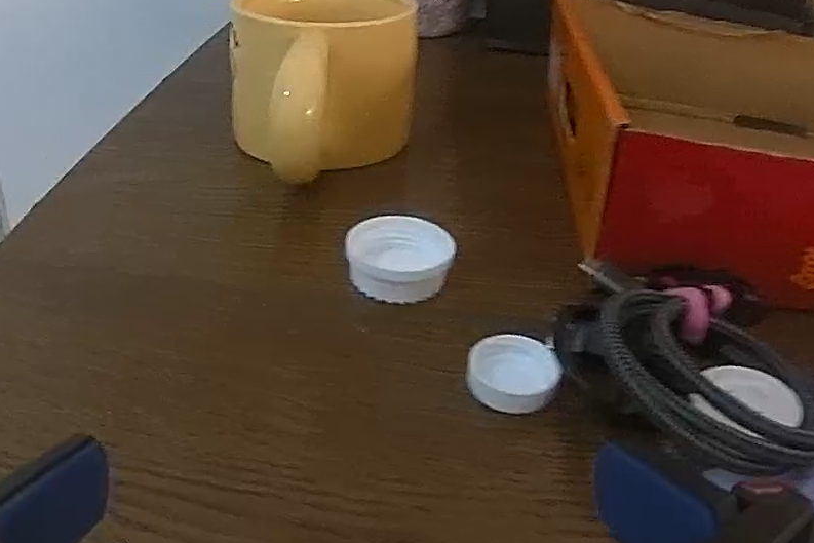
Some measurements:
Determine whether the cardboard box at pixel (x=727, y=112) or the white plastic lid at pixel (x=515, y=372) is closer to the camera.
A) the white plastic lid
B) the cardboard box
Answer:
A
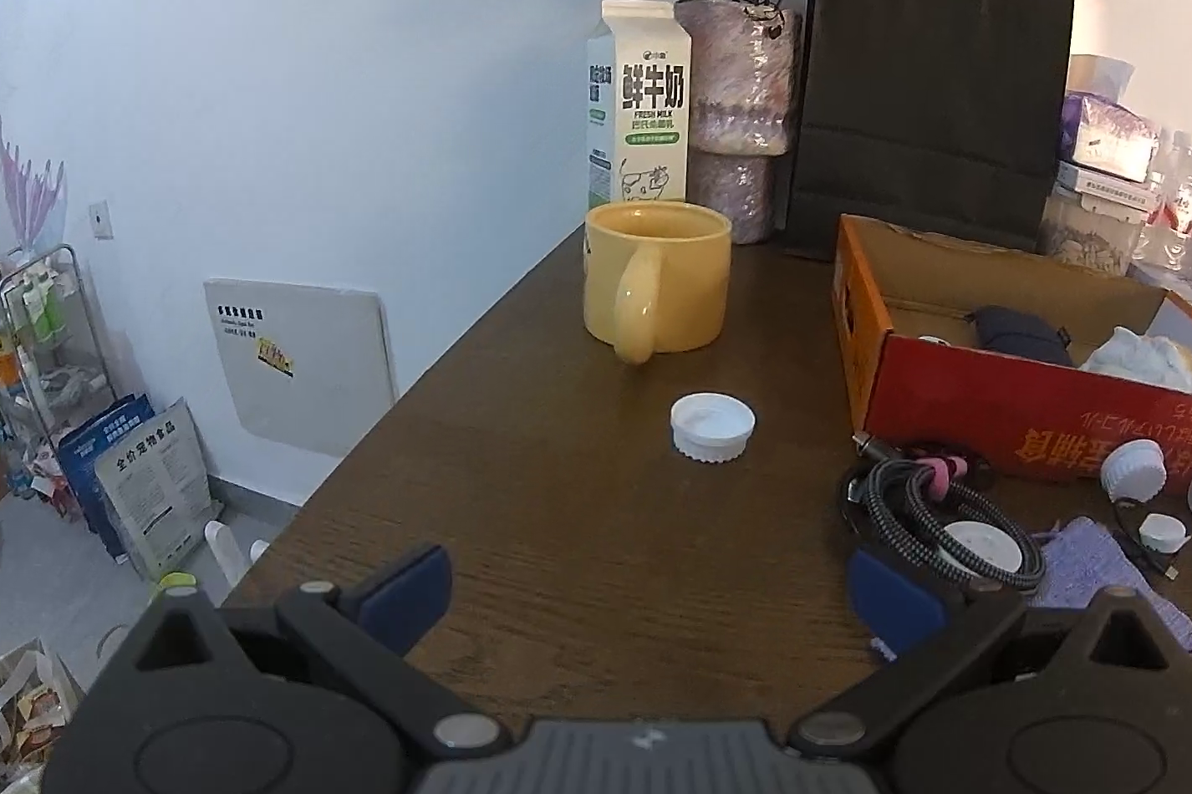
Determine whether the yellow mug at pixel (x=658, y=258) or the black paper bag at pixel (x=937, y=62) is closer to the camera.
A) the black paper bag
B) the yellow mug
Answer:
B
